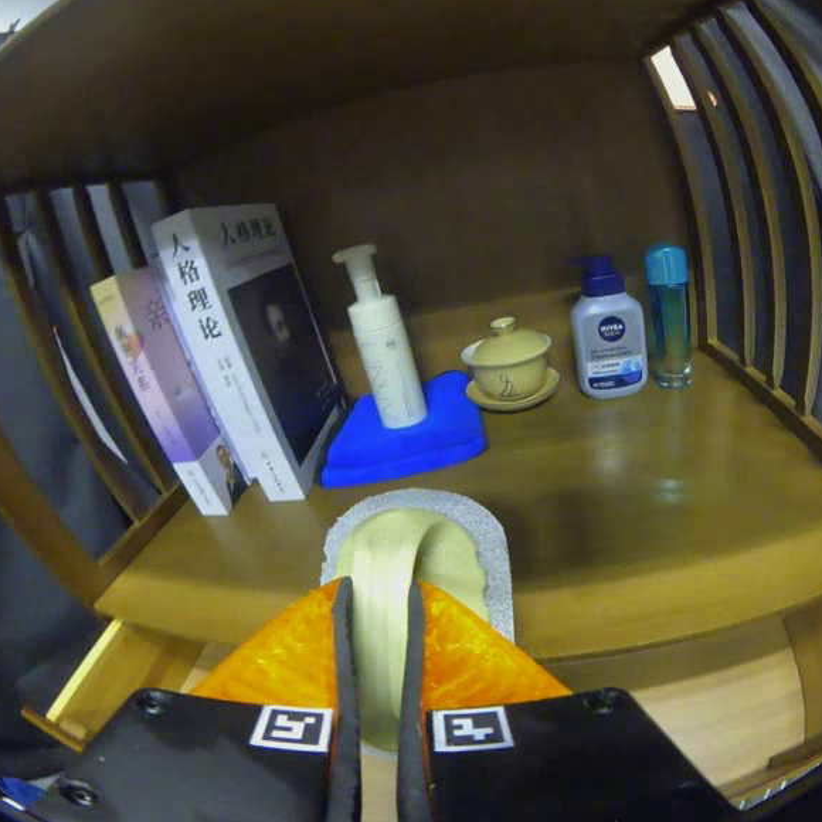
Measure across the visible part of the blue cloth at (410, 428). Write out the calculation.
Real size ≈ 12.9 cm
Edge pixels: (328, 452), (478, 410)
Apparent size = √((478 - 328)² + (452 - 410)²) = 156 px
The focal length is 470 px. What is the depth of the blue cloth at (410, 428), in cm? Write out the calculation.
Distance = focal length × real size / apparent size = 470 × 12.9 / 156 = 38.9 cm
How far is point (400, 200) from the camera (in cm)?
41.5
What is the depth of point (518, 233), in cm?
41.2
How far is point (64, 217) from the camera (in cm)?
30.4
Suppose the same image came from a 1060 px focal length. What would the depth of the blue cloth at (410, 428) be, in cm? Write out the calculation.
Distance = focal length × real size / apparent size = 1060 × 12.9 / 156 = 87.7 cm
